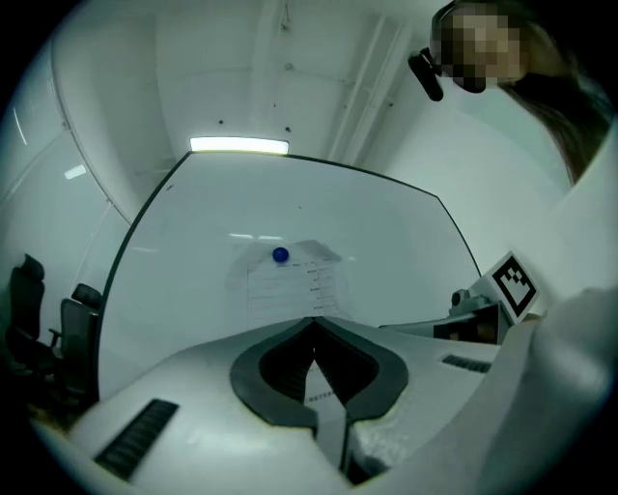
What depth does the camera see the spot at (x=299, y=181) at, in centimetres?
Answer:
About 40 centimetres.
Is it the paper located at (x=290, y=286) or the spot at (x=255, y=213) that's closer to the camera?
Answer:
The paper located at (x=290, y=286) is nearer.
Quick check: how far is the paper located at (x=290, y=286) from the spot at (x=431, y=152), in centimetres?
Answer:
Just about 178 centimetres.
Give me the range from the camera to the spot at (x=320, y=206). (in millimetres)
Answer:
360 millimetres or so.
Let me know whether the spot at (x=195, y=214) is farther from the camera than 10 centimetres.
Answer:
yep
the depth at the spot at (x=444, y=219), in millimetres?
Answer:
Roughly 533 millimetres.
